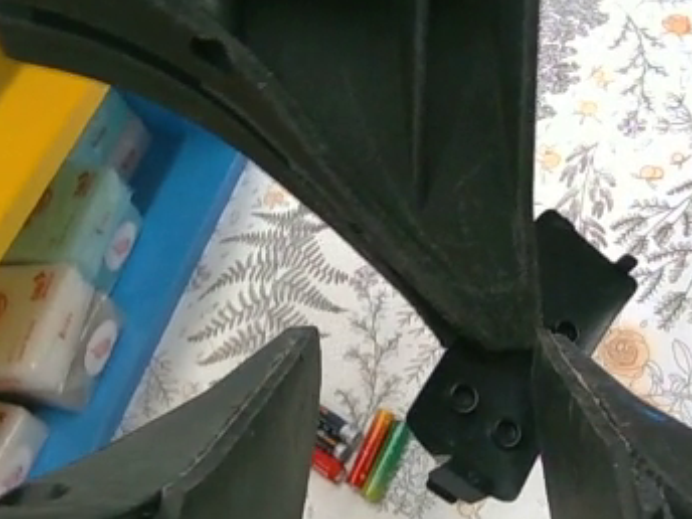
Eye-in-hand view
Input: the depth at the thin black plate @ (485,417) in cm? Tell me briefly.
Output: It's about 15.2 cm away.
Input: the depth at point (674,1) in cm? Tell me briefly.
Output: It's about 52.5 cm away.
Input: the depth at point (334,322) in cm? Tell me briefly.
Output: It's about 47.1 cm away.
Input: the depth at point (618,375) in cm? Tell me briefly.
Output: It's about 39.6 cm away.
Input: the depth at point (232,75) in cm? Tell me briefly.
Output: It's about 14.2 cm away.
